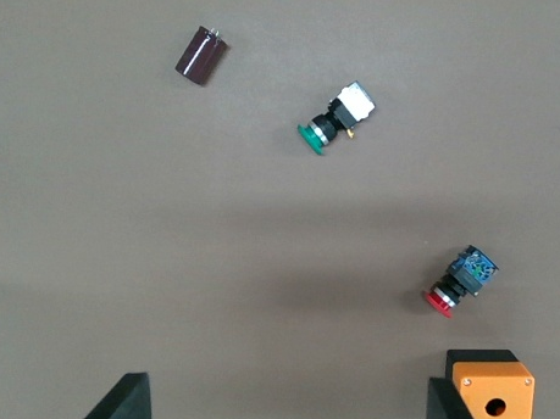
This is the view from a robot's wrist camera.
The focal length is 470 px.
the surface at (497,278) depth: 20 in
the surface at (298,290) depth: 21 in
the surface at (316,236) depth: 21 in
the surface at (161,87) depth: 20 in
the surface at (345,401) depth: 22 in
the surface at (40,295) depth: 22 in
